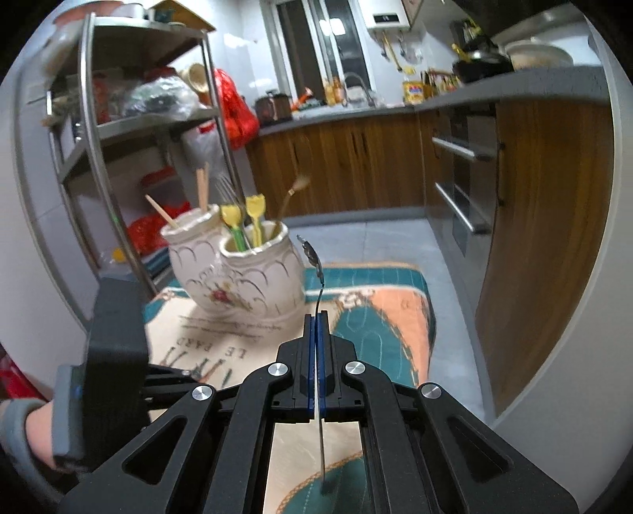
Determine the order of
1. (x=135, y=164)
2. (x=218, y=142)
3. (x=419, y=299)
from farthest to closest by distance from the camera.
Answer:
(x=218, y=142) → (x=135, y=164) → (x=419, y=299)

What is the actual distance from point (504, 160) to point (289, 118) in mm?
1587

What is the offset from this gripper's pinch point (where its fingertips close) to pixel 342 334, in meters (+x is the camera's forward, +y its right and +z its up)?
(0.119, 0.026, -0.040)

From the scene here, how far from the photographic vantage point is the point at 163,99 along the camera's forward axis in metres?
0.46

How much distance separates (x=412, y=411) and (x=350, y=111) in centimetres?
160.4

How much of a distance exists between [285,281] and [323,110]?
2041 mm

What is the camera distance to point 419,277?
0.31 metres

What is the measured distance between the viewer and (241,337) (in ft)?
0.89

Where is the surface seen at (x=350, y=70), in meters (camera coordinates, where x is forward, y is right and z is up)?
(1.655, 0.298, 1.691)

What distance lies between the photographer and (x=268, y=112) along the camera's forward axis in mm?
1498

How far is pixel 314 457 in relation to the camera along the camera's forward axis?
0.14 metres

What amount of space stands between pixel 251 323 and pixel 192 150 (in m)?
0.97

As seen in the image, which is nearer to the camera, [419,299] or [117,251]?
[419,299]

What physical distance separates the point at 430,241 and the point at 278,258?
130.0 centimetres

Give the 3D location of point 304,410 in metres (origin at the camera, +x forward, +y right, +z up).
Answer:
(0.067, -0.004, -0.047)

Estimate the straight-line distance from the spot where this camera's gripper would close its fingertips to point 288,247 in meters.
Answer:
0.15

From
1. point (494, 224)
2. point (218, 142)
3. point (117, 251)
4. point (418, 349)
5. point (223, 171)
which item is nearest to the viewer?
point (418, 349)

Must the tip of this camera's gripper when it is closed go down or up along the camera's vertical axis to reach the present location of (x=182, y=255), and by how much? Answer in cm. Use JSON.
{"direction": "up", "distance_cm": 4.4}

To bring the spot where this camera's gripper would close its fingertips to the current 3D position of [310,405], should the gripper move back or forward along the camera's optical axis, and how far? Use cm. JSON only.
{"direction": "back", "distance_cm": 6.1}

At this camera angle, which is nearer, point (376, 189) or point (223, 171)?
point (223, 171)

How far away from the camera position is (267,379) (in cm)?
7.4

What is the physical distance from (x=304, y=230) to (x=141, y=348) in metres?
1.75

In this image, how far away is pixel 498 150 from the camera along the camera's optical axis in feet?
1.29

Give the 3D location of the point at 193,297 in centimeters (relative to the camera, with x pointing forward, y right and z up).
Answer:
(28.0, -15.7, -4.6)

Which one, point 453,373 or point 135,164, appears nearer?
point 453,373

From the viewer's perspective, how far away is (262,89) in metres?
1.67

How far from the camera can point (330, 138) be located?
56.70 inches
